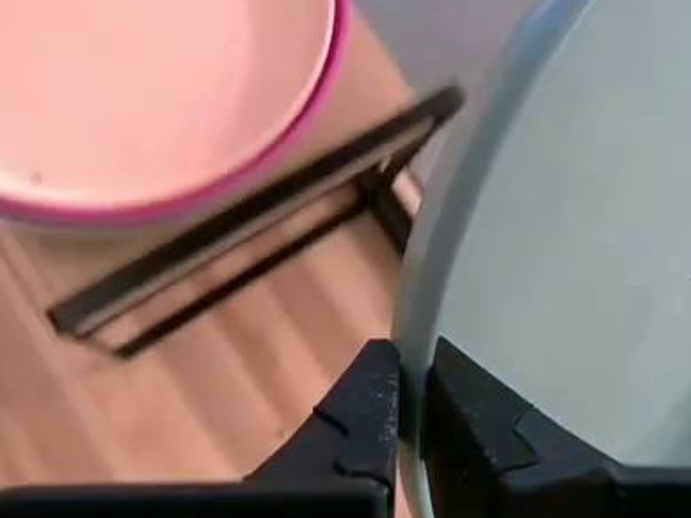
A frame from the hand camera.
Between the pink plate at (77, 68) and the pale teal plate at (661, 211), the nearer to the camera turns out to be the pale teal plate.
Relative to the camera, the spot at pixel (611, 213) is deeper than the spot at pixel (304, 439) by three inches.
The photo places the spot at pixel (87, 45) at a depth of nine inches.
From where the picture was taken, the spot at pixel (349, 245) is about seventeen inches away.
